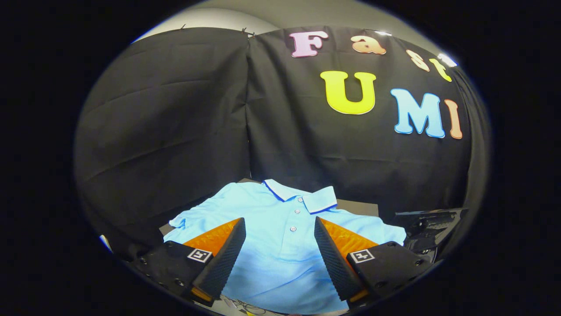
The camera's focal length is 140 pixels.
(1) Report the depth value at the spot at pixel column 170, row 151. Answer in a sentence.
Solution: The spot at pixel column 170, row 151 sits about 50.0 cm away.
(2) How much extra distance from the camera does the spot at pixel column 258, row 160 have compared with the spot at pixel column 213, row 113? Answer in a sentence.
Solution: The spot at pixel column 258, row 160 is farther by 24.1 cm.
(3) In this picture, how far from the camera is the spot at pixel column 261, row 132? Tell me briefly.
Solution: Somewhere near 83.7 cm.
